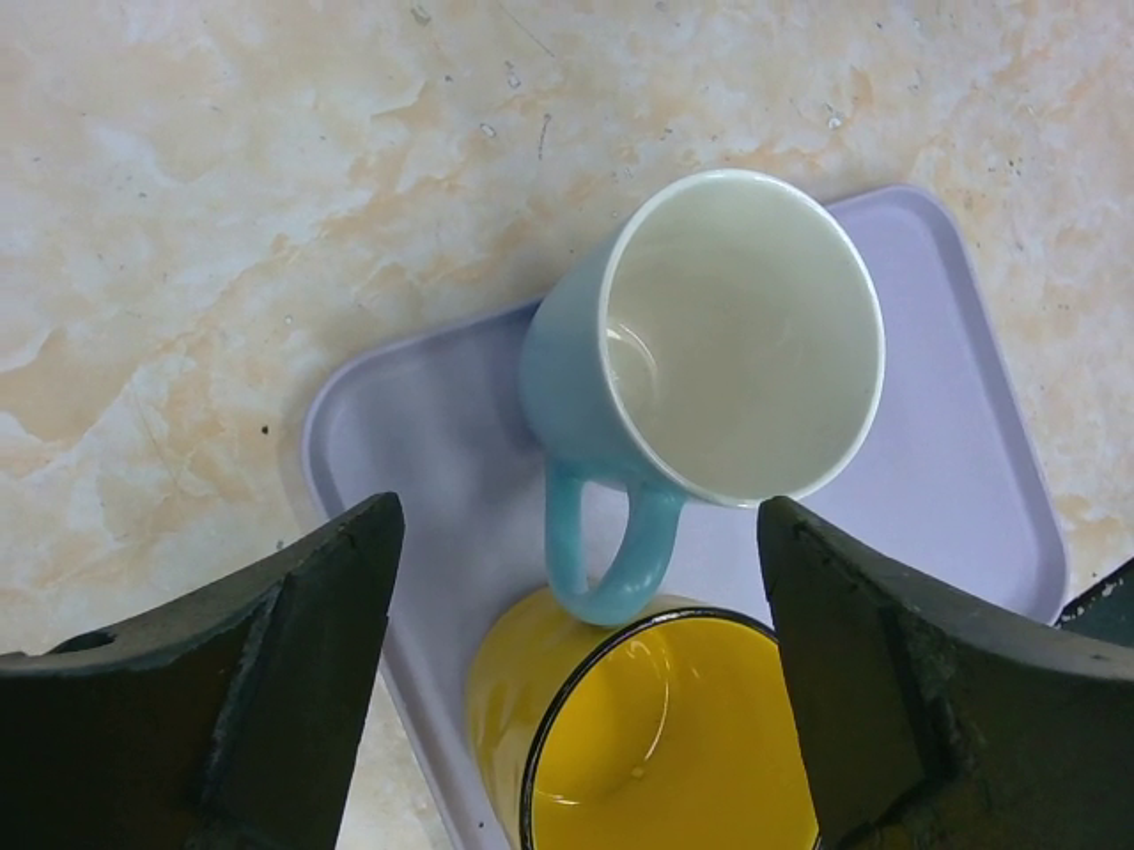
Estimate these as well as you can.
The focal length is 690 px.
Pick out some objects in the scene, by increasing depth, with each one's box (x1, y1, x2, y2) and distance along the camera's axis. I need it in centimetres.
- light blue mug: [519, 170, 884, 625]; 22.3 cm
- yellow mug: [466, 590, 819, 850]; 24.1 cm
- lavender plastic tray: [301, 186, 1067, 850]; 32.0 cm

